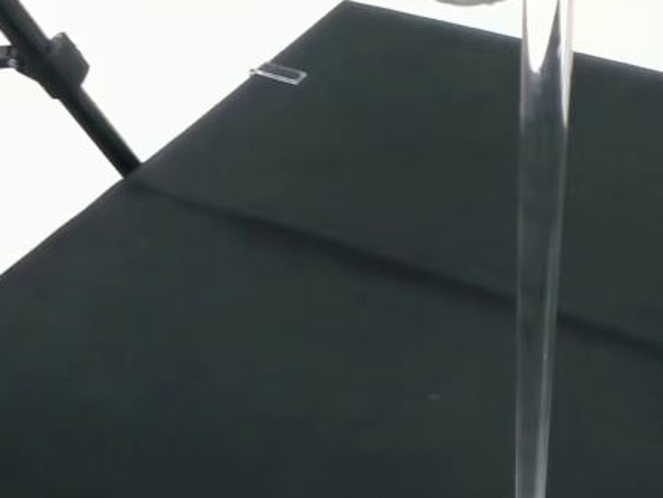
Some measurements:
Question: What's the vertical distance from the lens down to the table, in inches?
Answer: 16 in

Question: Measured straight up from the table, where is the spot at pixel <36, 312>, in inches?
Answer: 0 in

